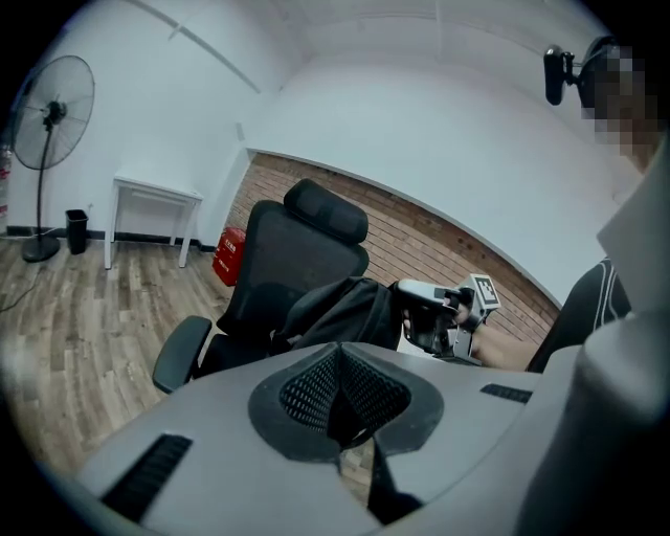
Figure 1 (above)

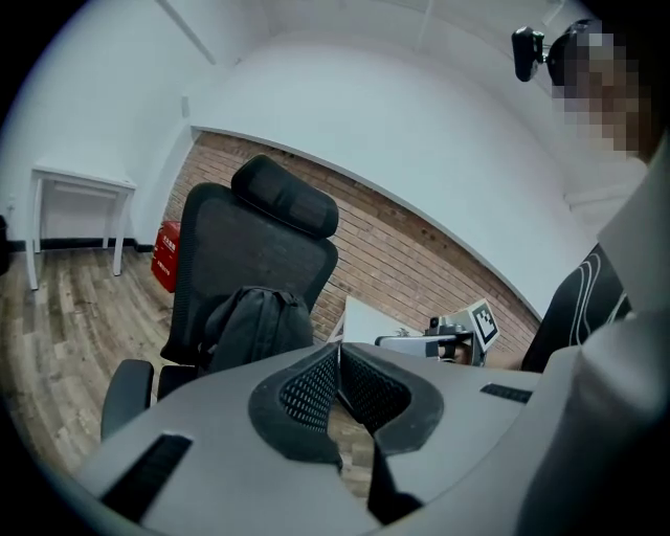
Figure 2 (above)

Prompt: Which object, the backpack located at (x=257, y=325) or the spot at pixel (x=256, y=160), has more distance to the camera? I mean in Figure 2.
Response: The spot at pixel (x=256, y=160) is further.

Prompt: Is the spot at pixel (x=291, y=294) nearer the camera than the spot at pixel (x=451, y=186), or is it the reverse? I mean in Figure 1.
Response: The spot at pixel (x=291, y=294) is the nearer one.

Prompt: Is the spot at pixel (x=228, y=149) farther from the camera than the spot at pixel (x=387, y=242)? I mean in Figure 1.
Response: Yes.

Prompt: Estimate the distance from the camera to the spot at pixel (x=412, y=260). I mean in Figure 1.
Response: 38.7 inches, roughly.

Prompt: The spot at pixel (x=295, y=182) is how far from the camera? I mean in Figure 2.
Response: Close to 18.3 inches.

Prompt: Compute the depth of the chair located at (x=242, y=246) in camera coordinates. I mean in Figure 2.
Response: It's 16.2 inches away.

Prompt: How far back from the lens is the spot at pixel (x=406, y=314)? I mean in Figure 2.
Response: It's about 39.4 inches away.

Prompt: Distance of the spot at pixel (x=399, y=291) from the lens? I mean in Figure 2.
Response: The spot at pixel (x=399, y=291) sits about 39.1 inches away.

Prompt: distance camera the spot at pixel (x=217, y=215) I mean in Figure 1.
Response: Estimated at 64.4 inches.

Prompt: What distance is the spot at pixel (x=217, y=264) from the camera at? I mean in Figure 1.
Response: Roughly 57.9 inches from the viewpoint.

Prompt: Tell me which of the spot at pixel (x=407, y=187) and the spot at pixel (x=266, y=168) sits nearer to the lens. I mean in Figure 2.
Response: Looks like the spot at pixel (x=266, y=168).

